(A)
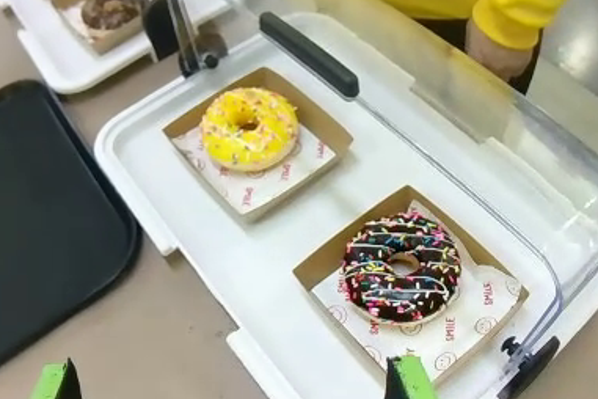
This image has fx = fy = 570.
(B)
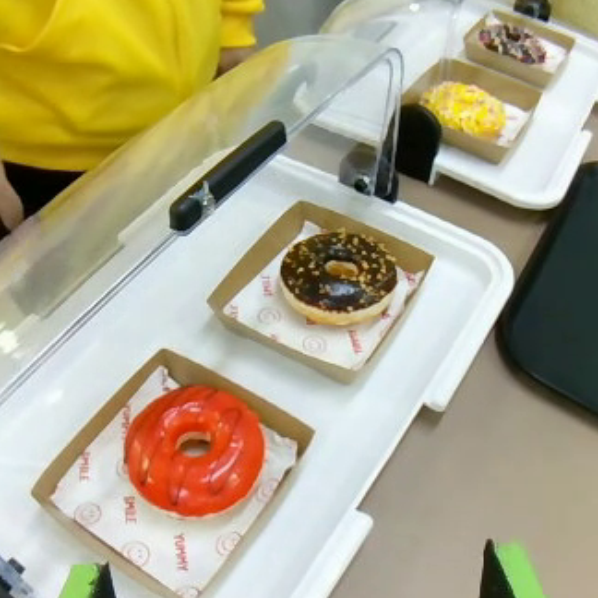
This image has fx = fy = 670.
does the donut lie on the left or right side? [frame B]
left
